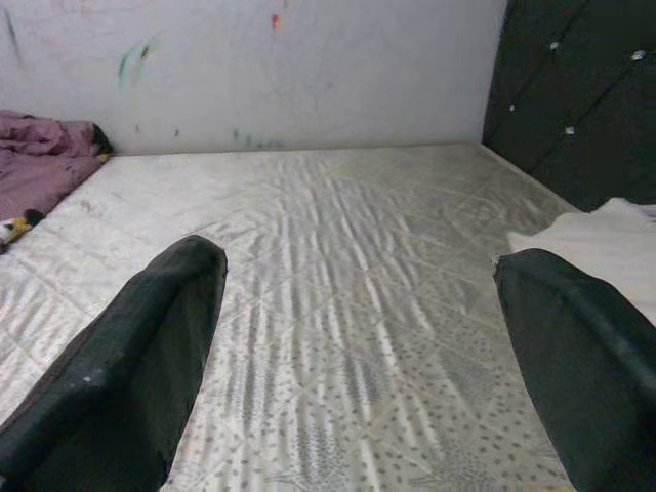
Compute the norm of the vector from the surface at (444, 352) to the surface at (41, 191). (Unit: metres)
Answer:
1.033 metres
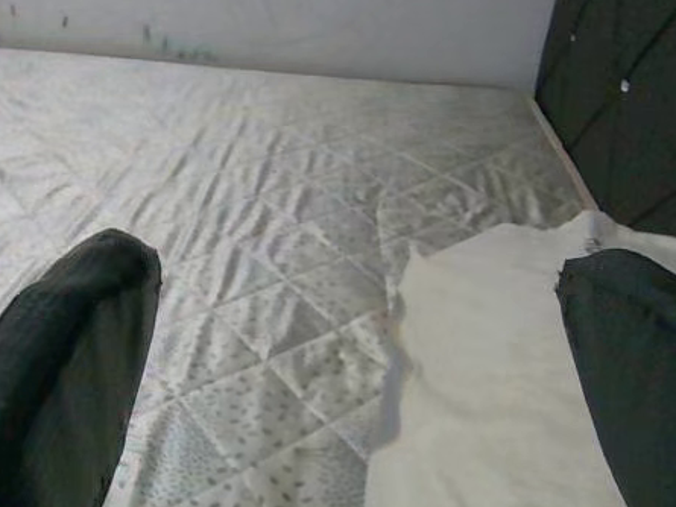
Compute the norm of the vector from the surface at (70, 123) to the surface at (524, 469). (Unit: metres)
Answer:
0.971 metres
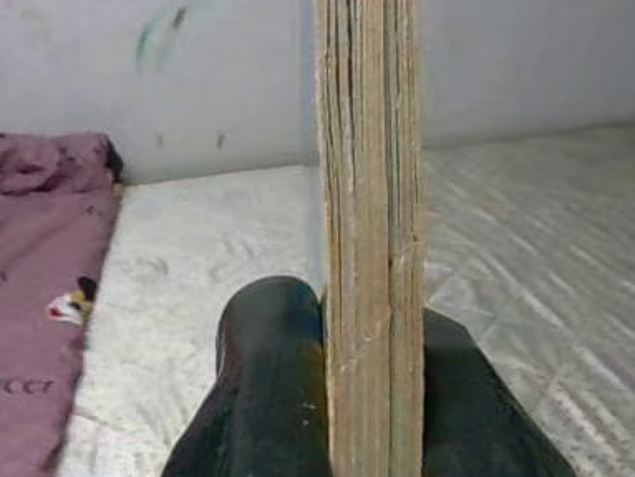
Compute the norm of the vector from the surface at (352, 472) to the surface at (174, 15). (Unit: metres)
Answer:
1.322 metres
